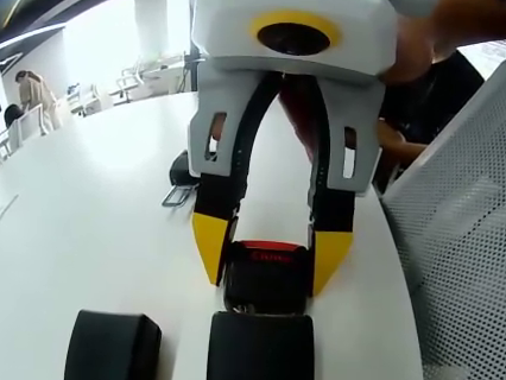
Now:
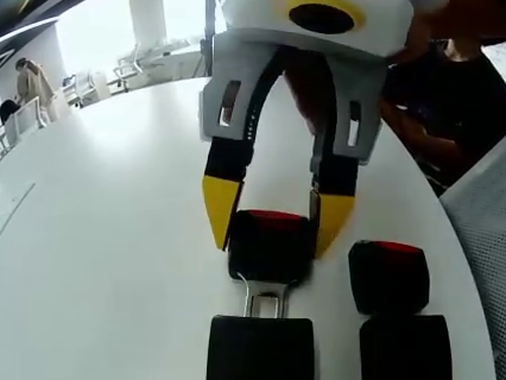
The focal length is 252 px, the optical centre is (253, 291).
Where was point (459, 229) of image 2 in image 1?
[402, 225]
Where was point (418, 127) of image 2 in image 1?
[396, 134]
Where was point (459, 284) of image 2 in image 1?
[386, 283]
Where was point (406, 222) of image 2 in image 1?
hidden
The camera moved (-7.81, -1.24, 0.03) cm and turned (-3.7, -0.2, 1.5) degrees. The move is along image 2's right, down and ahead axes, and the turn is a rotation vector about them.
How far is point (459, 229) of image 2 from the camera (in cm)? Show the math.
Match in image 1: (402, 225)
Lens distortion: too large to triangulate
Depth ≈ 19.2 cm
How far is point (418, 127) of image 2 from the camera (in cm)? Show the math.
Match in image 1: (396, 134)
Lens distortion: too large to triangulate
Depth ≈ 51.1 cm
